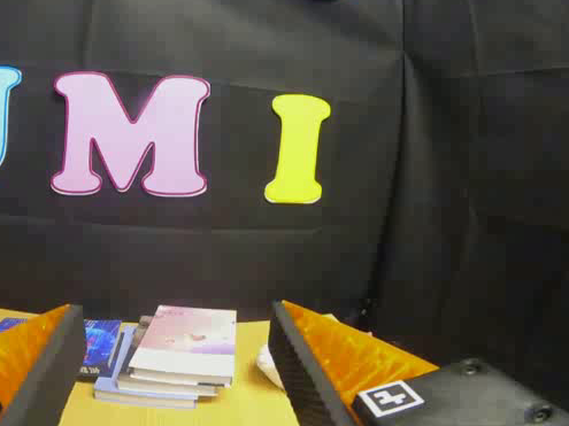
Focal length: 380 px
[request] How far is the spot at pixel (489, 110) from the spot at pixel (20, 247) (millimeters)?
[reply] 1197 millimeters
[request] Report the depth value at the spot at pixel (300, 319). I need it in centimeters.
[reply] 14.1 centimeters
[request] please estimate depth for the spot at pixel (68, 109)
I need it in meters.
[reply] 0.698 meters
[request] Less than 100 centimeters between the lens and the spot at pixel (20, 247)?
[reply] yes
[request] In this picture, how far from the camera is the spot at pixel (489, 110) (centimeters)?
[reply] 80.7 centimeters
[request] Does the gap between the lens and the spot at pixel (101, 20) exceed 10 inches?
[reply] yes
